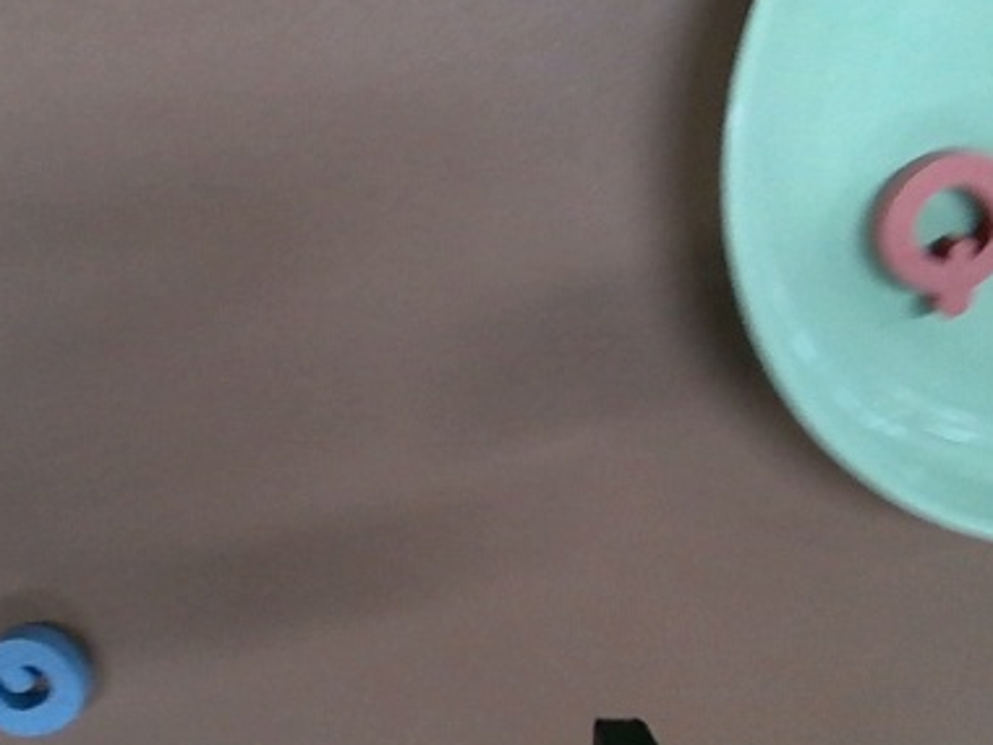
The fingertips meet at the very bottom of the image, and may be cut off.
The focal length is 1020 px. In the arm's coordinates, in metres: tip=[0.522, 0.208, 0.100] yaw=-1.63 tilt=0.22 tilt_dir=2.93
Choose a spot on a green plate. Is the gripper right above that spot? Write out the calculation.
Green plate: at (827, 262)
Going straight down, the gripper lands at: (327, 469)
Offset right in the picture ≈ 0.120 m
Offset up in the picture ≈ 0.055 m
Picture right, in the arm's axes = (cos(yaw), sin(yaw)) = (cos(-1.63), sin(-1.63)) = (-0.059, -0.998)
Picture up, in the arm's axes = (-sin(yaw), cos(yaw)) = (0.998, -0.059)
Move = offset right × picture right + offset up × picture up = 0.120 × (-0.059, -0.998) + 0.055 × (0.998, -0.059) = (0.048, -0.123) m
New position = tip + move = (0.522, 0.208) + (0.048, -0.123) = (0.570, 0.085) m
Length of the move = √(0.048² + (-0.123)²) = 0.132 m
Lined up (within 0.02 m)? 0.132 ≥ 0.02, so no
